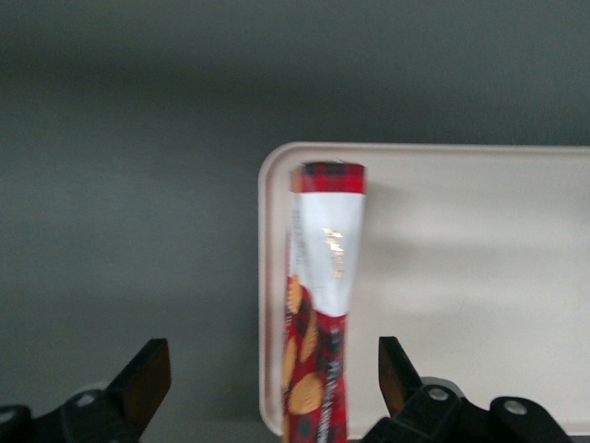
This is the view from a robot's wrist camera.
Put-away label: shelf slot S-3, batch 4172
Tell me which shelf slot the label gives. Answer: The label gives shelf slot S-3.
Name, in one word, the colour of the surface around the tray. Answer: Grey
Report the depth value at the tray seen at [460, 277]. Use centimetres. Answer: The depth is 32.5 centimetres.
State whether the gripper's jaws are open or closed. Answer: Open
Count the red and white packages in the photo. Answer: There is one red and white package.
